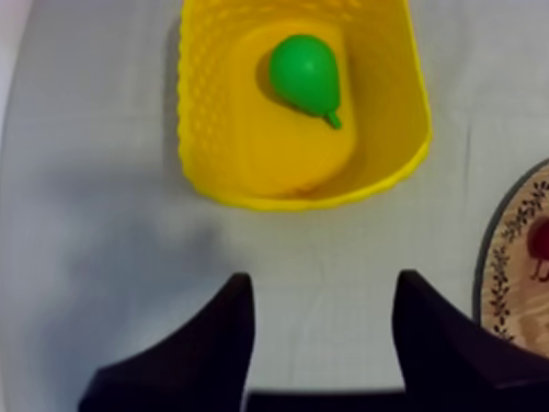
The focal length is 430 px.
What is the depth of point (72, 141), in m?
0.423
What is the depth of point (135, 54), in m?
0.437
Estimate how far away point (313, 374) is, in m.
0.404
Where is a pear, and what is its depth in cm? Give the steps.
Pixel: (306, 72)
Edges: (269, 82), (339, 82)
Apparent size = 339 - 269 = 70 px
Real size ≈ 6.5 cm
Depth = focal length * real size / apparent size = 430 * 6.5 / 70 = 39.9 cm
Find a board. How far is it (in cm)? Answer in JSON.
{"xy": [547, 313], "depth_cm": 41.2}
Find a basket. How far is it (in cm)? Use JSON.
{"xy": [415, 103], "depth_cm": 32.8}
